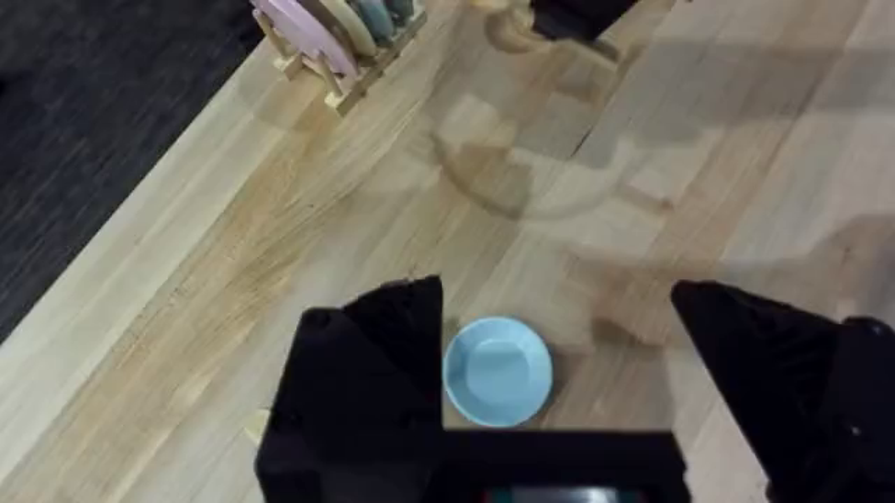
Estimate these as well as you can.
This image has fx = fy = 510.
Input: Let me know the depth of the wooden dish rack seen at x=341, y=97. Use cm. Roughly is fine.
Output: 45
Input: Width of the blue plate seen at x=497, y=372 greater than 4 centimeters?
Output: Yes.
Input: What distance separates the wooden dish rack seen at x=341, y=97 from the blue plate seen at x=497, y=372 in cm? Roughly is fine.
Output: 27
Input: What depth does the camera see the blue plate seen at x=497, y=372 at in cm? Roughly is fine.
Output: 38
